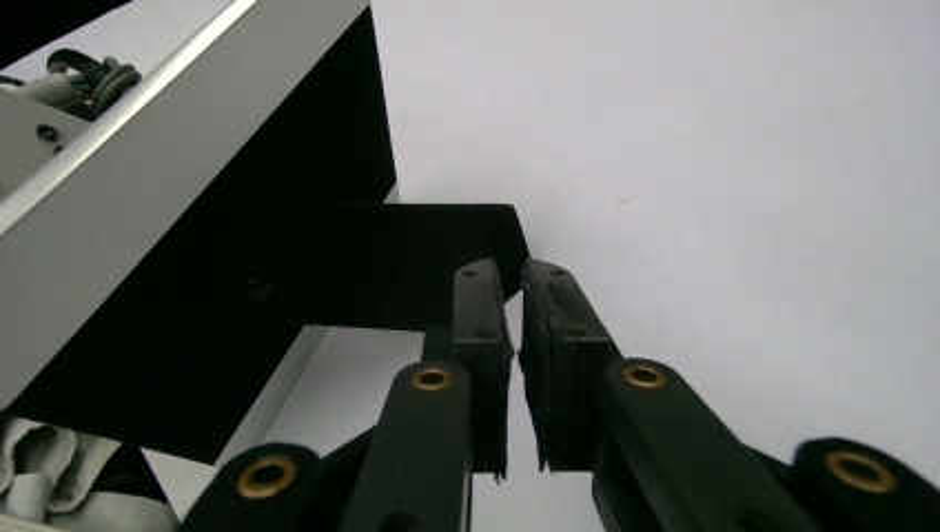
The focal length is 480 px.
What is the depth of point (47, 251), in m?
0.09
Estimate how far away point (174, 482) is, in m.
0.22
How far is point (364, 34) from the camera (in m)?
0.18
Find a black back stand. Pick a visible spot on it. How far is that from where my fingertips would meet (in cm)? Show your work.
Where the fingertips would meet: pixel (507, 293), depth ≈ 11.2 cm
Black back stand: pixel (366, 267), depth ≈ 17.1 cm
Forward = object depth − fingertip depth = 17.1 − 11.2 = 5.9 cm
Right of the fingertips ≈ -4.5 cm
Down from the fingertips ≈ -0.6 cm
Total distance = √(forward² + right² + down²) = √(5.9² + (-4.5)² + (-0.6)²) = 7.4 cm
